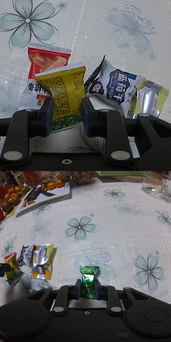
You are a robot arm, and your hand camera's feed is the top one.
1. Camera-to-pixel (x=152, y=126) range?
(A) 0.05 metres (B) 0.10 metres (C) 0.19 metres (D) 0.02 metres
(B)
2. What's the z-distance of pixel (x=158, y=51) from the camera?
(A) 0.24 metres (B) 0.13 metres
(A)
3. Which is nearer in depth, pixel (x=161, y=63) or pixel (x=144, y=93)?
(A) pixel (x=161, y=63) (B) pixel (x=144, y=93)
(B)
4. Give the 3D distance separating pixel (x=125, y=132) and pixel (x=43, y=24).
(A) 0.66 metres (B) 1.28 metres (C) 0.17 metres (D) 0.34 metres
(C)
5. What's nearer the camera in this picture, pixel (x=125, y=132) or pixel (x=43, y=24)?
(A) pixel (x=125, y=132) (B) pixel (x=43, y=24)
(A)
